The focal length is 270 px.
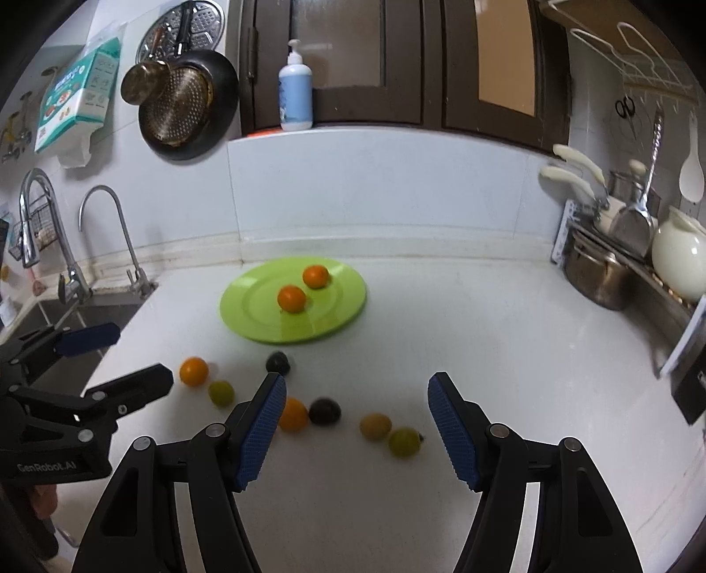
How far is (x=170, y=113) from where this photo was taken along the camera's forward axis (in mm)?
302

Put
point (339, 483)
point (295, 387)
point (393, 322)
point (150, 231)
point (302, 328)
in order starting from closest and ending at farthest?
1. point (339, 483)
2. point (295, 387)
3. point (302, 328)
4. point (393, 322)
5. point (150, 231)

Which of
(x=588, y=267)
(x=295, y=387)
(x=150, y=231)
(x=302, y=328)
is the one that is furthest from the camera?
(x=150, y=231)

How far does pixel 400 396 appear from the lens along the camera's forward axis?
26.8cm

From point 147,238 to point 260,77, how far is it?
16.90 inches

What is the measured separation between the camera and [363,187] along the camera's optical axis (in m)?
0.46

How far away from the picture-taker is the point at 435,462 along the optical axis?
204 millimetres

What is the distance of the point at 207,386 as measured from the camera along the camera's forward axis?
0.27 m

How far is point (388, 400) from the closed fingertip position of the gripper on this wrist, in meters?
0.15

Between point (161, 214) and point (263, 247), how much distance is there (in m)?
0.26

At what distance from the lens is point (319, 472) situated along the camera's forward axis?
19.9 cm

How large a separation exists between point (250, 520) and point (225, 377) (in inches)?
6.64

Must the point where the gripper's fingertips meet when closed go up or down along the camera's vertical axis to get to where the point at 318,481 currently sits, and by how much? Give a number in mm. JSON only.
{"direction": "down", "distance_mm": 114}

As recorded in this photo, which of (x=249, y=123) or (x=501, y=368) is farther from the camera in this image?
(x=249, y=123)

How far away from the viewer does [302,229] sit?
505 mm

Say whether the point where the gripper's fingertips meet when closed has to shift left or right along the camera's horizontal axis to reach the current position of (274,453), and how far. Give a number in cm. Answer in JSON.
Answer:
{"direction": "left", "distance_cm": 7.6}

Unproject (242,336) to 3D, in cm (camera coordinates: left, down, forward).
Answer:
(14.2, 4.2, 31.7)

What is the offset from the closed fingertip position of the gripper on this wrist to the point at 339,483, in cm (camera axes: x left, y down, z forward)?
(1.6, 11.5, 6.2)

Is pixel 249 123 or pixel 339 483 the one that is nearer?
pixel 339 483

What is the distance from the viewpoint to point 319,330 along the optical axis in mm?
326

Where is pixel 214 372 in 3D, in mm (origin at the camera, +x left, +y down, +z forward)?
(170, 83, 286)

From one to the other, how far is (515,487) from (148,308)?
0.54 metres

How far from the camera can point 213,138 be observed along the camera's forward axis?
0.37 metres

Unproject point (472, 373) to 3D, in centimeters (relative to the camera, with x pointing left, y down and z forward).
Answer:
(-13.5, 8.2, 29.0)

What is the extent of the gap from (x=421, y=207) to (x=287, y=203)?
0.832 ft

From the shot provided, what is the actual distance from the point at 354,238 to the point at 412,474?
0.41 metres

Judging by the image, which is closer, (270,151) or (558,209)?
(270,151)
